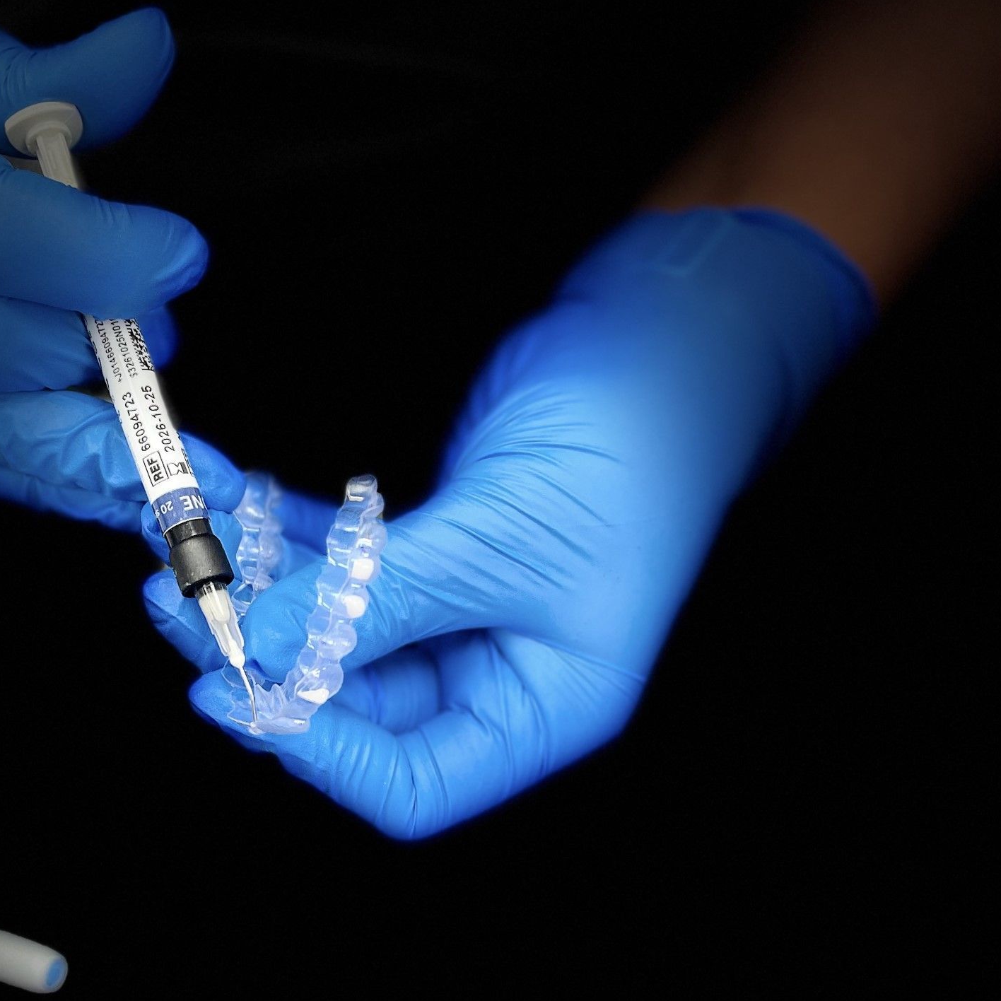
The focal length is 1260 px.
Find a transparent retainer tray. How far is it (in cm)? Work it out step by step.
Pixel: (328, 608)
Opposite edges: (279, 734), (350, 479)
Span in the image = sqrt((350 - 279)^2 + (734 - 479)^2) = 265 px
Actual span: about 5.3 cm
Distance = focal length * actual span / span in the image = 1260 * 5.3 / 265 = 25.2 cm
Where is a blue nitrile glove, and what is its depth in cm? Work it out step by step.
Pixel: (558, 519)
Opposite edges: (324, 791), (807, 232)
Span in the image = sqrt((807 - 324)^2 + (791 - 232)^2) = 739 px
Actual span: about 17.3 cm
Distance = focal length * actual span / span in the image = 1260 * 17.3 / 739 = 29.5 cm
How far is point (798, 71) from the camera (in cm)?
32.9
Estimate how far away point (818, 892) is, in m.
0.338
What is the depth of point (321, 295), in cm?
37.4
